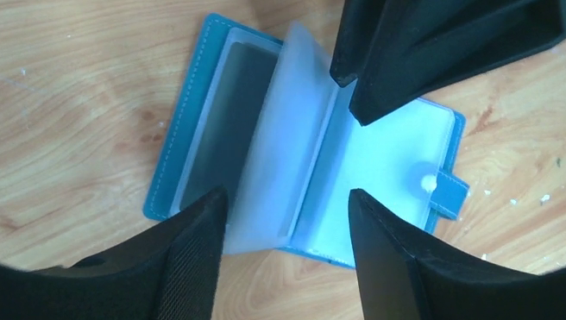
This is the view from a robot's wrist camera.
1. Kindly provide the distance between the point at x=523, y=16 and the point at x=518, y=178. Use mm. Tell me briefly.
Best guess: 139 millimeters.
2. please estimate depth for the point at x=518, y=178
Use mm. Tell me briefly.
The depth is 235 millimeters.
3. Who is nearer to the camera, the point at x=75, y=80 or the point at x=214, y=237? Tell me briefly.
Going with the point at x=214, y=237.
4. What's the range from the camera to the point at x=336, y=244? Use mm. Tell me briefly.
Roughly 198 millimeters from the viewpoint.
